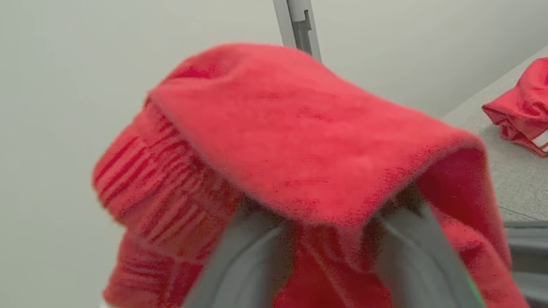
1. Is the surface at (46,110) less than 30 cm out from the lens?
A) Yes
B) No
B) No
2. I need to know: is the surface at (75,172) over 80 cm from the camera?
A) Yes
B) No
B) No
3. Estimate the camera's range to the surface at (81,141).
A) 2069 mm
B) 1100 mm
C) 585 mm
C) 585 mm
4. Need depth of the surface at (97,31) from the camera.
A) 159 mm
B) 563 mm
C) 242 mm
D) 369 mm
B) 563 mm
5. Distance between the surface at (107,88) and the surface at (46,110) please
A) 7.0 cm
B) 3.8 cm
A) 7.0 cm
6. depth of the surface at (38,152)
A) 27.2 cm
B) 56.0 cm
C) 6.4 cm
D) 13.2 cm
B) 56.0 cm
